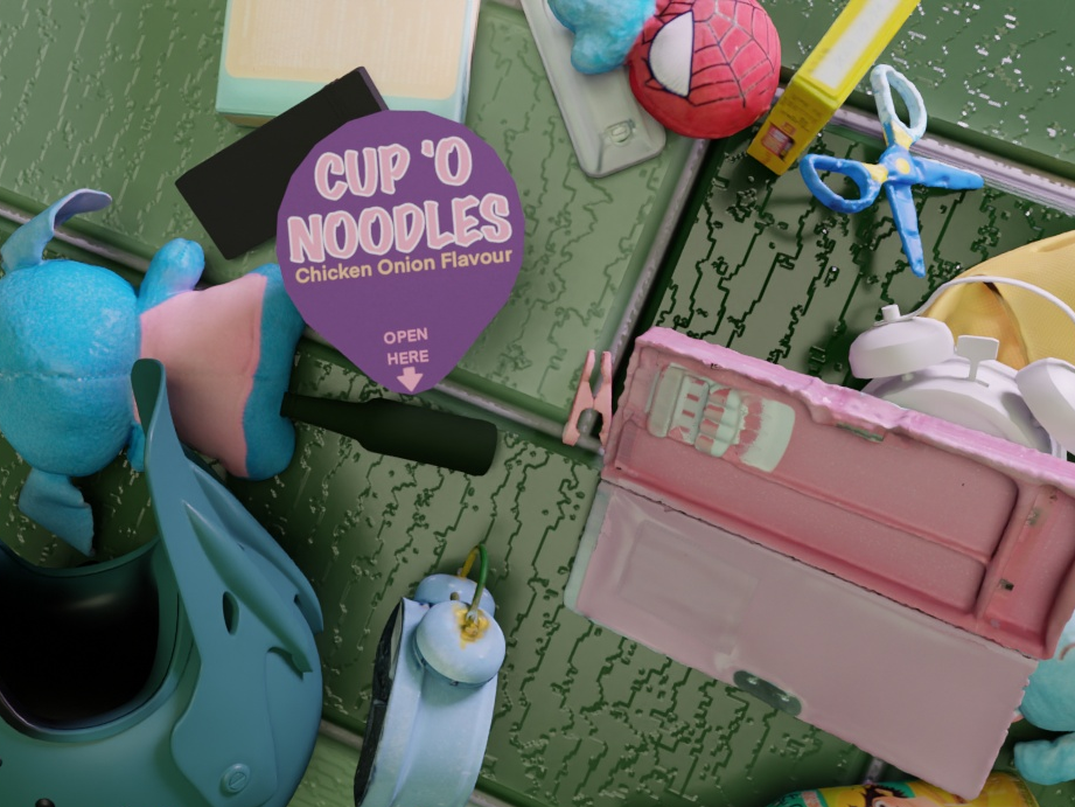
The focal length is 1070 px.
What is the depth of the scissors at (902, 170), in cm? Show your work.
Edge pixels: (799, 163), (924, 260)
True size across the line of sight ≈ 8.3 cm
Apparent size = √((924 - 799)² + (260 - 163)²) = 158 px
Depth = focal length × true size / apparent size = 1070 × 8.3 / 158 = 56.2 cm
